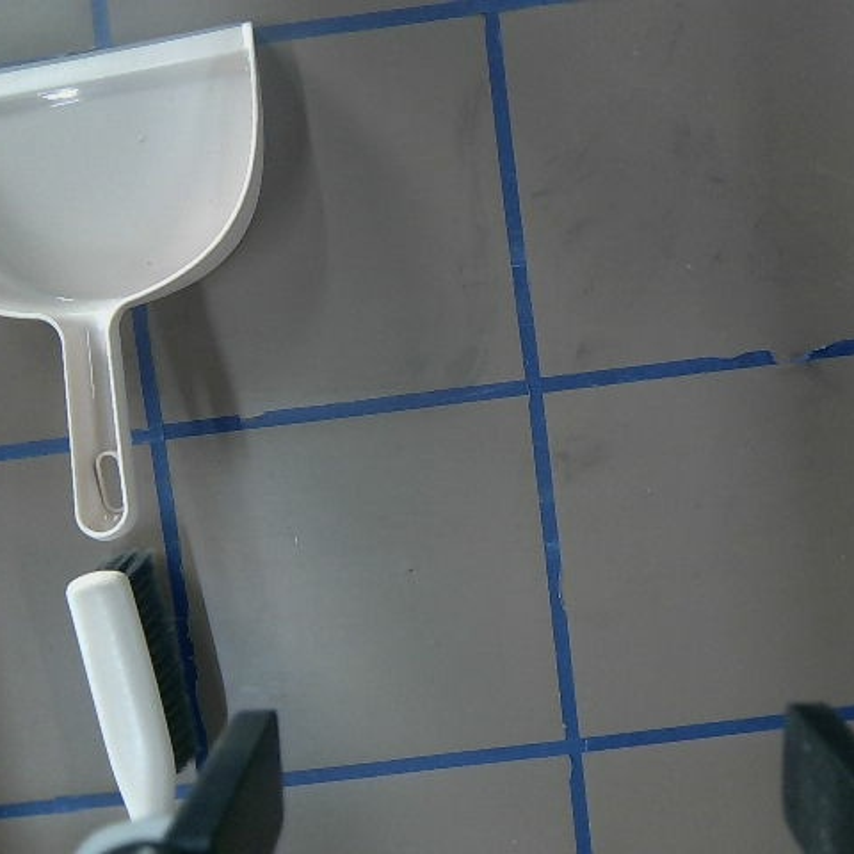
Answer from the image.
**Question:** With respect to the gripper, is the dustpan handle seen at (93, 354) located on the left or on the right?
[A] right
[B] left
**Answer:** [B]

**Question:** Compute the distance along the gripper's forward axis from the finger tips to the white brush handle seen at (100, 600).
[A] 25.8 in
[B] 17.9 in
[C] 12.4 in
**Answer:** [C]

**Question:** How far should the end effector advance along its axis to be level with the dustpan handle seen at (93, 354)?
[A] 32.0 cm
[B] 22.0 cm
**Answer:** [A]

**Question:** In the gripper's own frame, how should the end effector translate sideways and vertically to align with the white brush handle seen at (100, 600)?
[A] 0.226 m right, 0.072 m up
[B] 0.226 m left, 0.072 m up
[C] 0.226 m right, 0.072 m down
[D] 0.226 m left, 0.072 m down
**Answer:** [D]

